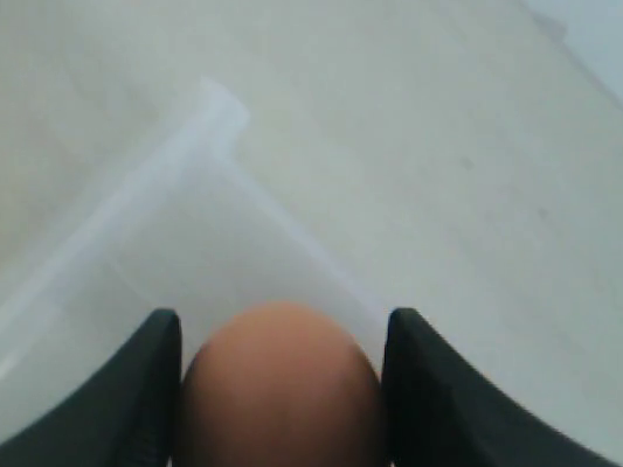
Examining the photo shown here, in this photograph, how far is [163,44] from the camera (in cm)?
27.7

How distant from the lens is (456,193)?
0.311 metres

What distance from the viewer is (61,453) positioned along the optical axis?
2.79 inches

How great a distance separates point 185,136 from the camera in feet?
0.881

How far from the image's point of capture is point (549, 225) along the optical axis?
1.065 ft

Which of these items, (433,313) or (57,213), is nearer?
(57,213)

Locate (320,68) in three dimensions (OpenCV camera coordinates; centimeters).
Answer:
(0.5, -8.9, 30.4)

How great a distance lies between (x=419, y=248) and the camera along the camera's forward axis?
0.295m

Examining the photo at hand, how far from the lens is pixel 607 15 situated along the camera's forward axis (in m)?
0.365

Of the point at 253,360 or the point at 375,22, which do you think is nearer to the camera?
the point at 253,360

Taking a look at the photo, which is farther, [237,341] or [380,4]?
[380,4]

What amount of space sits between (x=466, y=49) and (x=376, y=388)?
0.277m

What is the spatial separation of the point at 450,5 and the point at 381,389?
0.956 ft

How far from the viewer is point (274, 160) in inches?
11.07

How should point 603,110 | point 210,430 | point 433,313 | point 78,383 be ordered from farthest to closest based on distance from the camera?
point 603,110 > point 433,313 > point 78,383 > point 210,430

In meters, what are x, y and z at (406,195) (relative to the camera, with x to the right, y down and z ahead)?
(0.049, -0.020, 0.300)

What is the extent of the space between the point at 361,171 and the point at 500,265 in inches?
3.47

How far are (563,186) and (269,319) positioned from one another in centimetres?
27.5

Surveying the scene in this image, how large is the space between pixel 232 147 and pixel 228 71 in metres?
0.041

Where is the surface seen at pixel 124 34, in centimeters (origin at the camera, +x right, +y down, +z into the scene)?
(-9.1, -9.7, 27.2)

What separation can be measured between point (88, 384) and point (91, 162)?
18.2 cm

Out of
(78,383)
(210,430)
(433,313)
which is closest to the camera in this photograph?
(210,430)

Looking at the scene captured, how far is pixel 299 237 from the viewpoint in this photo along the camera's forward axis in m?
0.275
